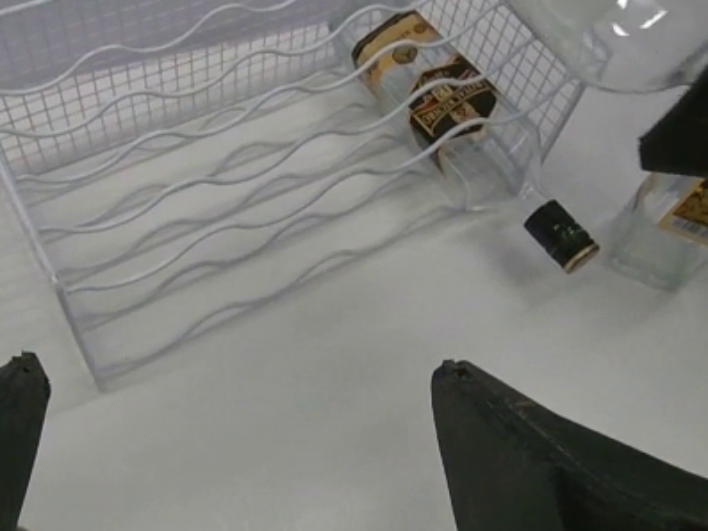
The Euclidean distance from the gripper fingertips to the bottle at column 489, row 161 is 42.8 cm.
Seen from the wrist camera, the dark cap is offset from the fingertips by 20.5 cm to the right.
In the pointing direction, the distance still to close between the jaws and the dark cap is 26.5 cm.
